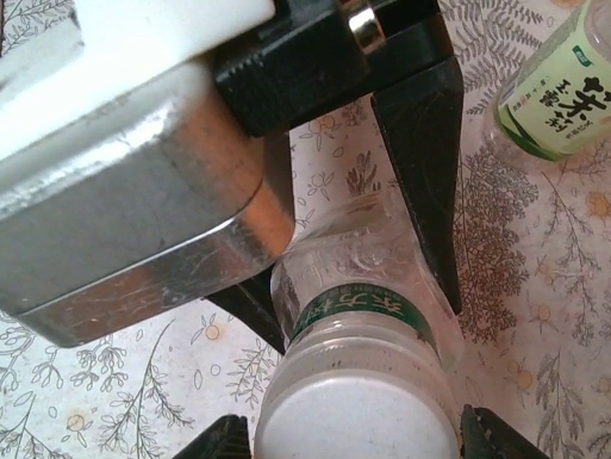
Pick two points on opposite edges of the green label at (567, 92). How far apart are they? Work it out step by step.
Physical size ≈ 5.9 cm
Endpoints: (537, 50), (601, 138)
Apparent size = √((601 − 537)² + (138 − 50)²) = 109 px
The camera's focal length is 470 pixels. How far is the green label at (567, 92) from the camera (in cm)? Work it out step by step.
Depth = focal length × physical size ÷ apparent size = 470 × 5.9 ÷ 109 = 25.4 cm
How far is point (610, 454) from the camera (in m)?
0.312
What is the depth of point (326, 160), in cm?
30.3
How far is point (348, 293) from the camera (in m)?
0.122
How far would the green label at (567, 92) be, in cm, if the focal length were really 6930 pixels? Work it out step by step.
Depth = focal length × physical size ÷ apparent size = 6930 × 5.9 ÷ 109 = 375.1 cm
